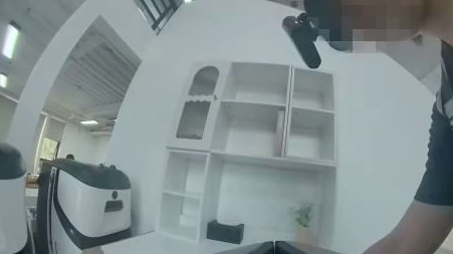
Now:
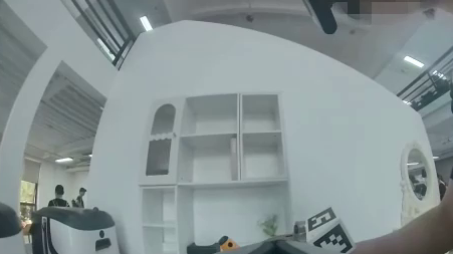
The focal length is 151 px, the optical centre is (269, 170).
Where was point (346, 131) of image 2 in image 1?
[394, 128]
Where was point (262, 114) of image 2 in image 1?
[310, 95]
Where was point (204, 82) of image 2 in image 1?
[250, 53]
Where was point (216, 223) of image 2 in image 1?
[244, 202]
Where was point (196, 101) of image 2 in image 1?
[241, 68]
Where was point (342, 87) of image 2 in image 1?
[393, 82]
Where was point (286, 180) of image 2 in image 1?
[335, 166]
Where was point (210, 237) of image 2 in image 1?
[235, 216]
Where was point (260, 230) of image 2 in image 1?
[291, 218]
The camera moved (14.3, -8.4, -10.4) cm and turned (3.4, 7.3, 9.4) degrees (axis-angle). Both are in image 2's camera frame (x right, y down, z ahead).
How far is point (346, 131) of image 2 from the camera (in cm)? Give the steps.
Match in image 1: (394, 128)
Lens distortion: too large to triangulate
Depth ≈ 130.8 cm
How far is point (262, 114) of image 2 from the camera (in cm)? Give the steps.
Match in image 1: (310, 95)
Lens distortion: too large to triangulate
Depth ≈ 126.1 cm
